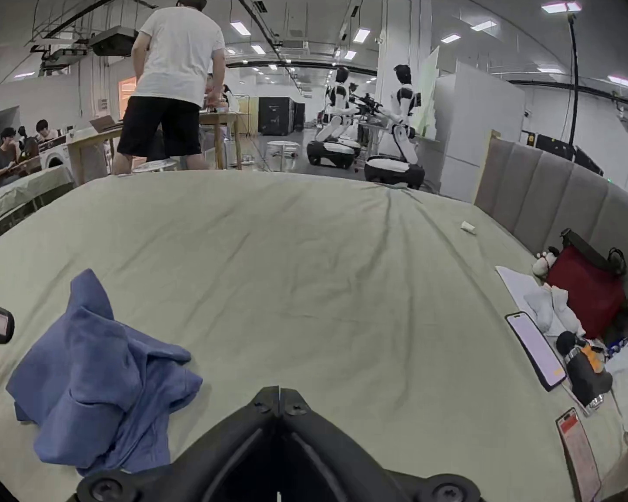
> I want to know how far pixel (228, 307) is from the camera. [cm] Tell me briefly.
The depth is 31.0 centimetres.
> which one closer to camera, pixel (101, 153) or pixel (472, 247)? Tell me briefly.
Should be pixel (472, 247).
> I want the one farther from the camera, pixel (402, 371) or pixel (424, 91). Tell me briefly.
Probably pixel (424, 91).
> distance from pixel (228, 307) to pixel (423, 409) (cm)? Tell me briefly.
Looks like 27.2 centimetres.
